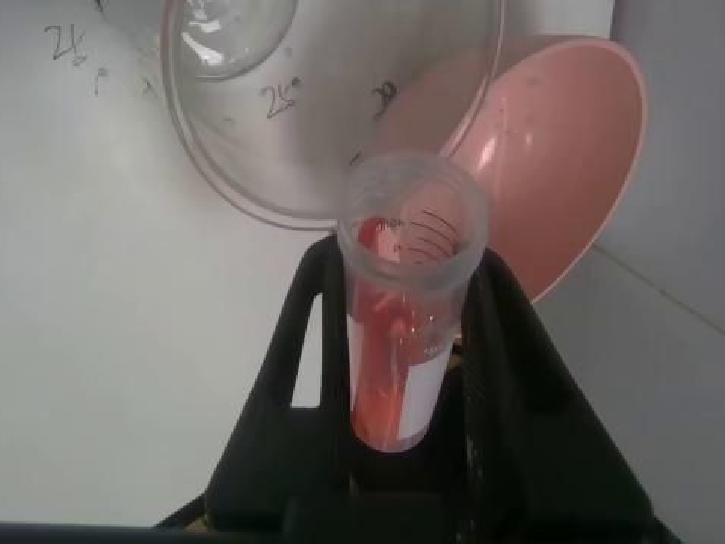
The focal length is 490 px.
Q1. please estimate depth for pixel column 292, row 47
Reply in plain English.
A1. Maybe 20.0 cm.

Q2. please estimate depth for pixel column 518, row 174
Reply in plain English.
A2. Maybe 28.2 cm.

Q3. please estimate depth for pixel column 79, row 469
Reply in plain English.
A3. Maybe 27.6 cm.

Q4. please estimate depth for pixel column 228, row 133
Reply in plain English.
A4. Maybe 20.8 cm.

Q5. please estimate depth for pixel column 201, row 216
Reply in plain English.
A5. Maybe 22.4 cm.

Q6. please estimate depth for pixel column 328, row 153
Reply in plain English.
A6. Maybe 23.9 cm.

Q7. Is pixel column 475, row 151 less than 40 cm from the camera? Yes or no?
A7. yes

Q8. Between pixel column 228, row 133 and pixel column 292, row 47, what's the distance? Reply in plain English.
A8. Approximately 4.4 cm.

